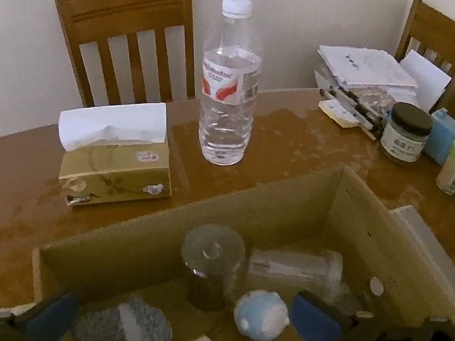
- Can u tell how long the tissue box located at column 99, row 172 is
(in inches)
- ~5 inches
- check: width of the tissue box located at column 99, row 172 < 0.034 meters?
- no
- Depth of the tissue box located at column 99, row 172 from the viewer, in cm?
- ~38 centimeters
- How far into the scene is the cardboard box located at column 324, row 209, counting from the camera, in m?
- ~0.33 meters
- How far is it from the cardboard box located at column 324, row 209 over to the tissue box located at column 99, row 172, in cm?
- ~25 centimeters
